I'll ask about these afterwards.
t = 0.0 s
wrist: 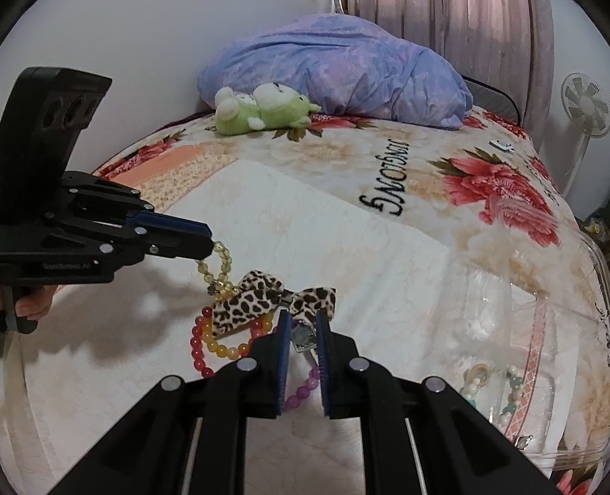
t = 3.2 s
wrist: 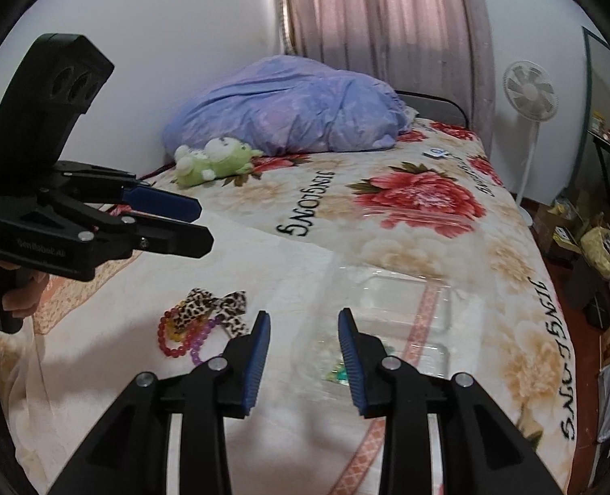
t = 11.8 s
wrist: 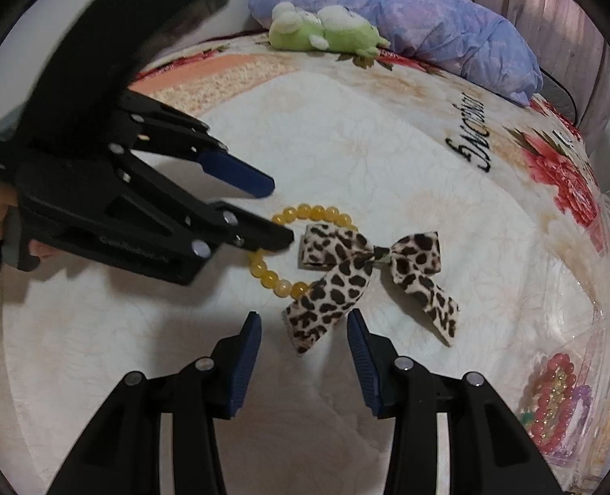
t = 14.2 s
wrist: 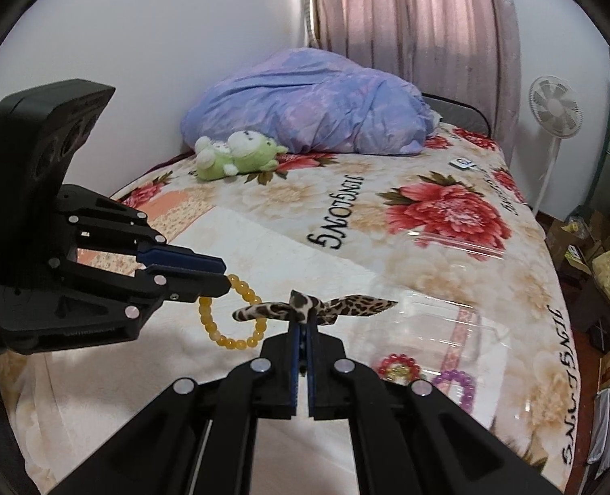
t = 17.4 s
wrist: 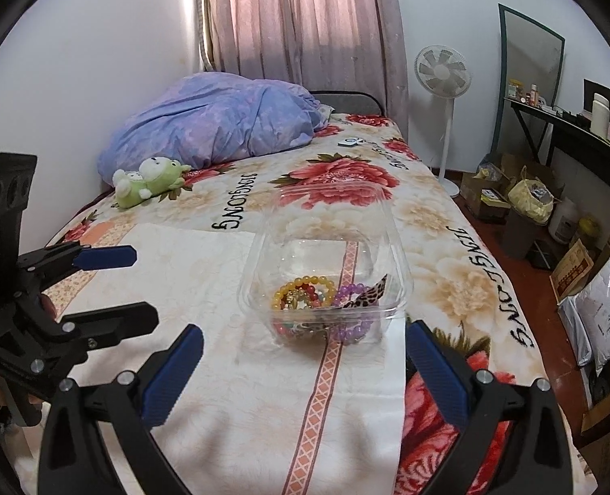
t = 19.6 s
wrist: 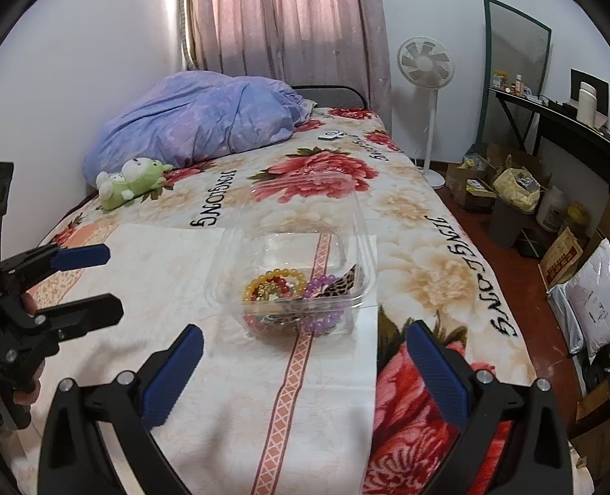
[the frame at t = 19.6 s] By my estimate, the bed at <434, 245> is 34.0 cm from the camera.
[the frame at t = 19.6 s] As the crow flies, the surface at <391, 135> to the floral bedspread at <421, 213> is 121.7 cm.
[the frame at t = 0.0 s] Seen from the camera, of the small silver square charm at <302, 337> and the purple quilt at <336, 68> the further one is the purple quilt.
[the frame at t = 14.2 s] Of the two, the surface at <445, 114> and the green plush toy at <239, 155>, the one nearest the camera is the green plush toy at <239, 155>.
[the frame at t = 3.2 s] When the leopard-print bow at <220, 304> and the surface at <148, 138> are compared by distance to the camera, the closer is the leopard-print bow at <220, 304>.
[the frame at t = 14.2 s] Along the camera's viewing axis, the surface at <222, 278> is 14.7 cm out.
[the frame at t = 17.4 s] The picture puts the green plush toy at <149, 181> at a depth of 56.4 cm.
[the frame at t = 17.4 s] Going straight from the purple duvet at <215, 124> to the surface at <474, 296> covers 80.7 cm.
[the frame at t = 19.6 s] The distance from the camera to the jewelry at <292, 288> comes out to 28.2 cm.
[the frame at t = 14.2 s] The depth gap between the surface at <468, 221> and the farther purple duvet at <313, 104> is 23.3 cm.
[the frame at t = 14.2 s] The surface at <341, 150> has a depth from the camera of 69.9 cm.
